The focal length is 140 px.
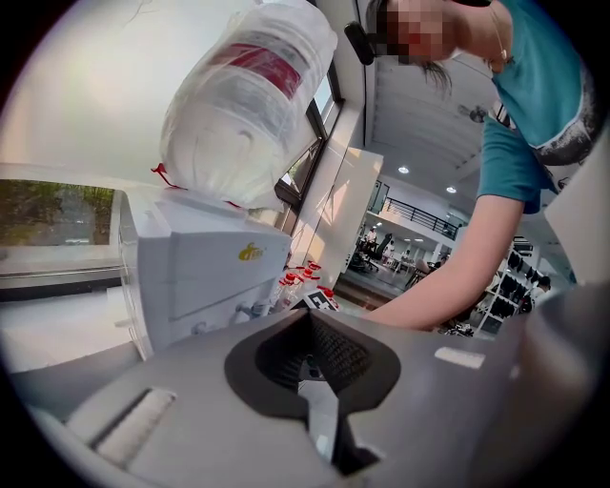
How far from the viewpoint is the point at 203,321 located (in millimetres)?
172

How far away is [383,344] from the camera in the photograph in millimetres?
51

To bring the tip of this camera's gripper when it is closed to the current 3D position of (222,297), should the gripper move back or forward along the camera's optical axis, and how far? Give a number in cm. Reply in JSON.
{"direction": "forward", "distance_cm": 7.4}

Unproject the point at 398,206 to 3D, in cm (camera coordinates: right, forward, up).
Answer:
(376.8, 518.8, 145.7)

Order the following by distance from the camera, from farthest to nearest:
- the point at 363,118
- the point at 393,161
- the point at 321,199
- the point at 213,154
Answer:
1. the point at 393,161
2. the point at 363,118
3. the point at 321,199
4. the point at 213,154

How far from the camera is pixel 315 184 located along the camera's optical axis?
152.2 centimetres

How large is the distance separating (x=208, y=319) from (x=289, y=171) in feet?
5.517

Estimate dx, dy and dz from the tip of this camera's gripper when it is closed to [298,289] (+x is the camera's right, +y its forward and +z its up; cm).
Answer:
(-5.9, 84.8, -27.1)

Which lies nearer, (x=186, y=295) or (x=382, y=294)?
(x=186, y=295)

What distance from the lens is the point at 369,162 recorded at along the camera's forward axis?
1.346m

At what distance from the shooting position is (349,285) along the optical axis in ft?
7.687

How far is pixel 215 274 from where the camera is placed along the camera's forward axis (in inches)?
6.21

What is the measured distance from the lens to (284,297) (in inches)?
34.31

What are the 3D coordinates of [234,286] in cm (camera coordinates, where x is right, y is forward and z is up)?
(-10.9, 20.1, -6.8)

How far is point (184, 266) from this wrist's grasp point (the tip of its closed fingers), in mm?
131

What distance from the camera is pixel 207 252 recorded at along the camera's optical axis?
137 millimetres

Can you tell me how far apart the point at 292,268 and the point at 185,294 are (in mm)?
1127

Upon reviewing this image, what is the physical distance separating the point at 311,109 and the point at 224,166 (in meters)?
1.355

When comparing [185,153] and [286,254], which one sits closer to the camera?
[185,153]

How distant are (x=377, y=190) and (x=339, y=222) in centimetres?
96.0

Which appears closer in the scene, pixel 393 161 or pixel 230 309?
pixel 230 309

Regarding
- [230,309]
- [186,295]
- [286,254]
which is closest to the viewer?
[186,295]

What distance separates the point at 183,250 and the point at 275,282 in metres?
0.258

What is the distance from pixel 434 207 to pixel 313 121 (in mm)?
5603

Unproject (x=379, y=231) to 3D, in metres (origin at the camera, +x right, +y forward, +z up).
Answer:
(2.770, 5.071, 0.413)

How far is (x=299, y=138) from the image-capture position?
4.122 ft

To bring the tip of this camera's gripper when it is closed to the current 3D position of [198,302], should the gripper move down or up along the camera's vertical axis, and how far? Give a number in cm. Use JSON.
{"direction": "down", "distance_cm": 2.2}
